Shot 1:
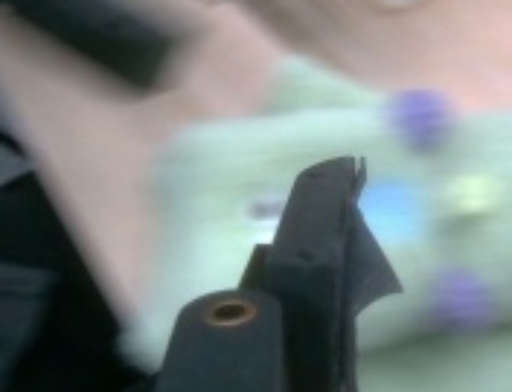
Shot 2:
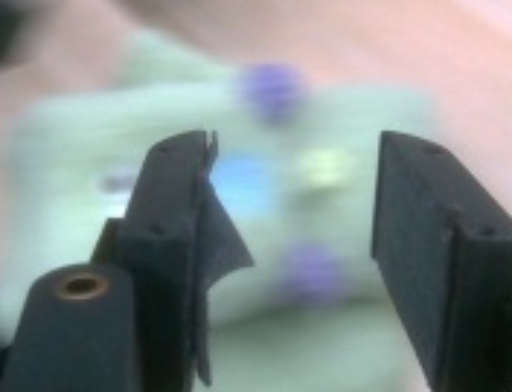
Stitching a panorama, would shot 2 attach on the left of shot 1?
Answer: no
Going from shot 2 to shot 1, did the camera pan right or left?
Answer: left
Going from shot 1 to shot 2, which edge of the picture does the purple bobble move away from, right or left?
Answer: right
